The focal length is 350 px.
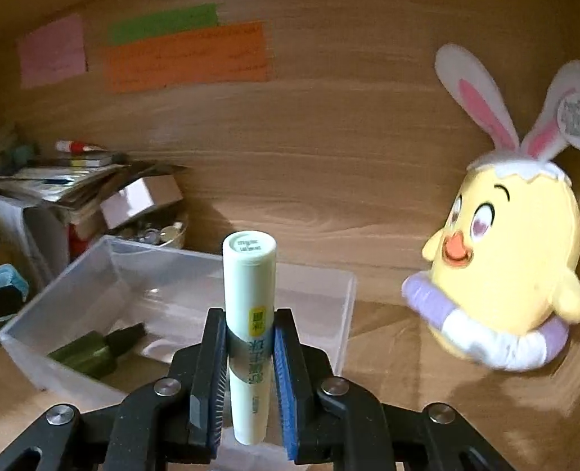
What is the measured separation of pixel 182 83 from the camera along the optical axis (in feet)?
1.145

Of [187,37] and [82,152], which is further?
[82,152]

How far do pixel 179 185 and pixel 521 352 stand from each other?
0.400 m

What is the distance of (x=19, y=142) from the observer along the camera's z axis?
42.8 cm

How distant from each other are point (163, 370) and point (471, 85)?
363 mm

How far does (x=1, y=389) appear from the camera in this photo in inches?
9.02

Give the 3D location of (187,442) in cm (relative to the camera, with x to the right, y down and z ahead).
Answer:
(-2.0, 4.3, 6.1)

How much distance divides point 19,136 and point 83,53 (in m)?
0.208

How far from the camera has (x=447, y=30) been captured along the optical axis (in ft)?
0.865

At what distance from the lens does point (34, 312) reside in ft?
0.769

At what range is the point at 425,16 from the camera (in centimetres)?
26.3

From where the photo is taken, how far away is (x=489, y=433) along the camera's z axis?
8.43 inches

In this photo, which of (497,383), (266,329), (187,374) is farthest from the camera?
(497,383)

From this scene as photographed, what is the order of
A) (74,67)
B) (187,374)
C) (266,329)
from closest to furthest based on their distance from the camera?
(187,374) < (266,329) < (74,67)

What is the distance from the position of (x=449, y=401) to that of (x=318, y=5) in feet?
1.226

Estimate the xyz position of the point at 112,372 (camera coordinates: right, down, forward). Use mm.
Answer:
(-151, 120, 256)

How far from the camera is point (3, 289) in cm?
16.2

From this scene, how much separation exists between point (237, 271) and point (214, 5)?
1.062ft

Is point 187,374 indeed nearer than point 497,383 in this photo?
Yes

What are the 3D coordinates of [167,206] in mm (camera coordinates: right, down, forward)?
(-144, -35, 393)

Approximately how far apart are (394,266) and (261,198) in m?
0.177

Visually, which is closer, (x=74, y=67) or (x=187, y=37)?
(x=187, y=37)

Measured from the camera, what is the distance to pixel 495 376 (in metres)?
0.262
